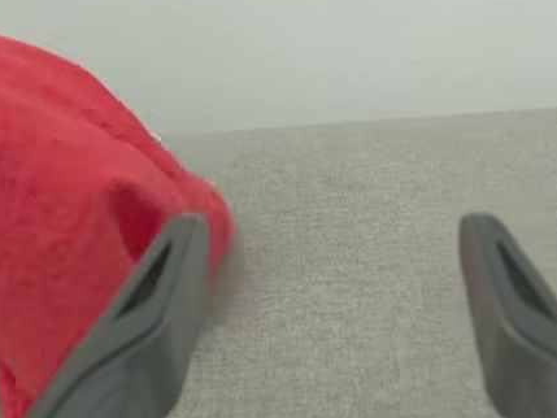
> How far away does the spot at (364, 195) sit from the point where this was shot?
Approx. 34.4 cm.
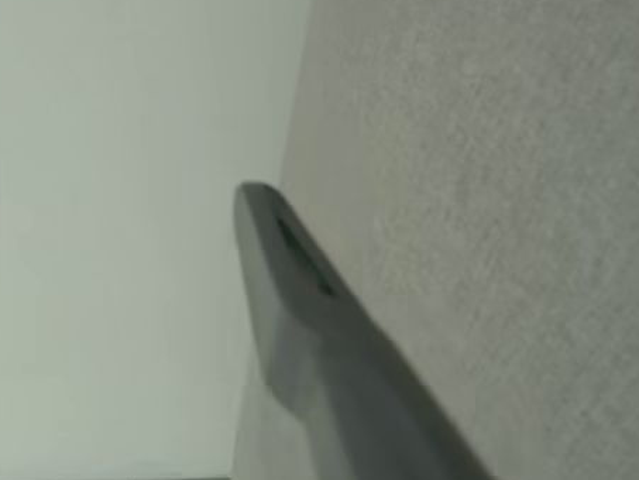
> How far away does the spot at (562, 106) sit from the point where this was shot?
Approx. 20.7 cm.
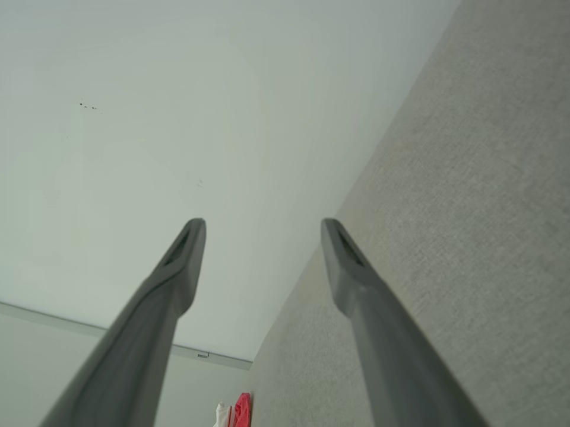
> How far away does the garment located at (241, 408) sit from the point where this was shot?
Approx. 57.7 cm.
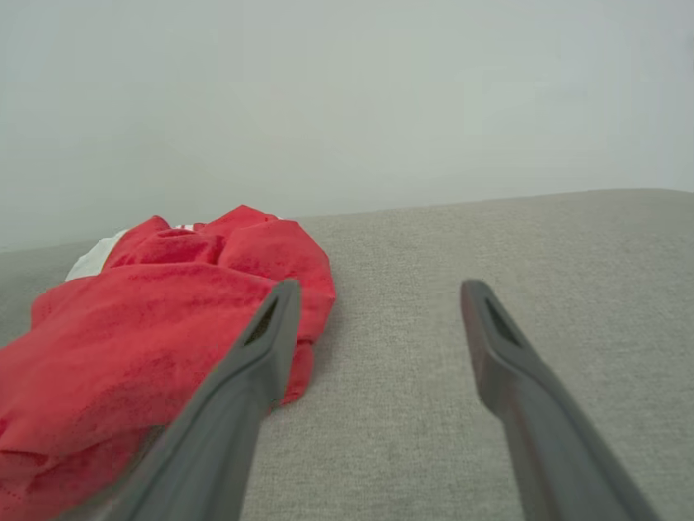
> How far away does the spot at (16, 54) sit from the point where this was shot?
Approx. 54.6 cm.
